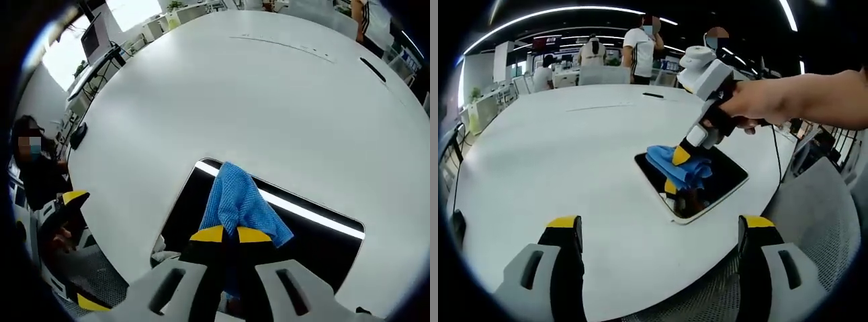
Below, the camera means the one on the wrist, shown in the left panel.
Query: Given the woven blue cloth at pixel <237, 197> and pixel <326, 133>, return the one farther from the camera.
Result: Pixel <326, 133>
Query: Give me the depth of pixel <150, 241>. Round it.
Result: 14 cm
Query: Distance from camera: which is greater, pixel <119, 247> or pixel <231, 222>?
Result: Pixel <119, 247>
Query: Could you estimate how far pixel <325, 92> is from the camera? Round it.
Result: 17 cm
